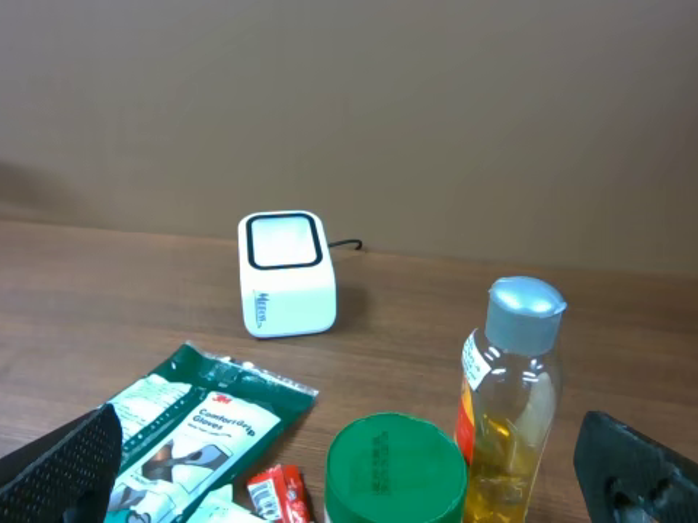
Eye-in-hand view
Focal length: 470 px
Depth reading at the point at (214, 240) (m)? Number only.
0.667
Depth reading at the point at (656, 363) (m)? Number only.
0.425
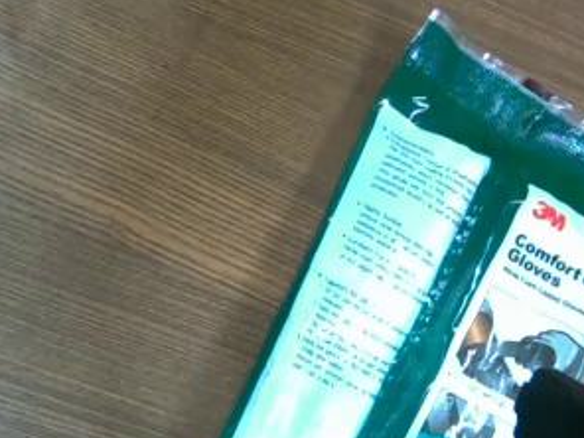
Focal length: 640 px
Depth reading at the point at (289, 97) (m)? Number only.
0.277
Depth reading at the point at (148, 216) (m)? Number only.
0.256
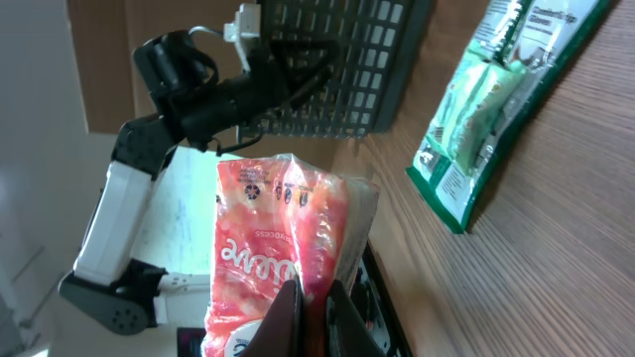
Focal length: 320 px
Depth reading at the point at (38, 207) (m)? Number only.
2.475
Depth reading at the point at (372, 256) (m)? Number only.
0.613
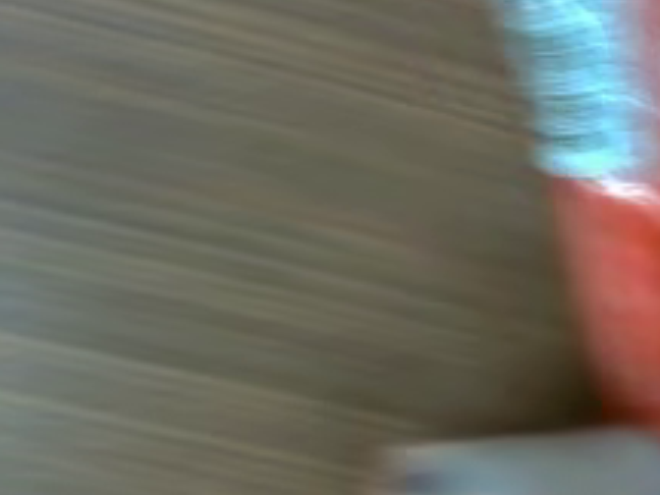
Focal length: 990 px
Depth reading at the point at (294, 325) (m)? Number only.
0.174
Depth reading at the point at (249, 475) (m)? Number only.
0.189
